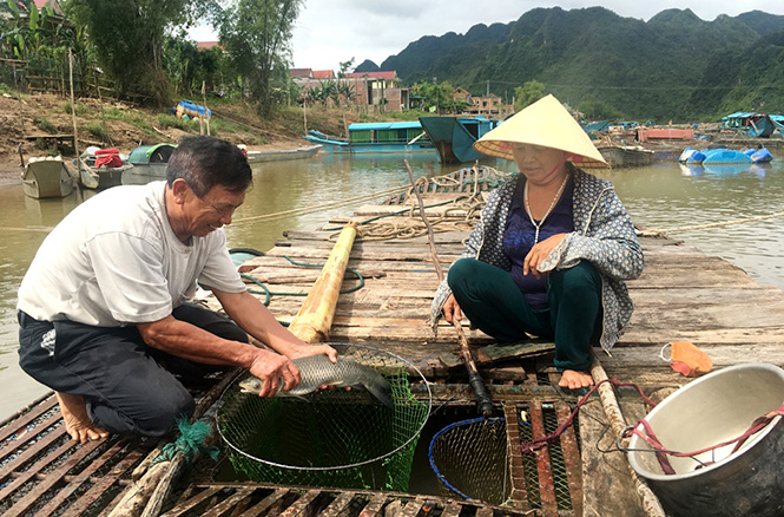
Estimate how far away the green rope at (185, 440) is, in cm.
181.9
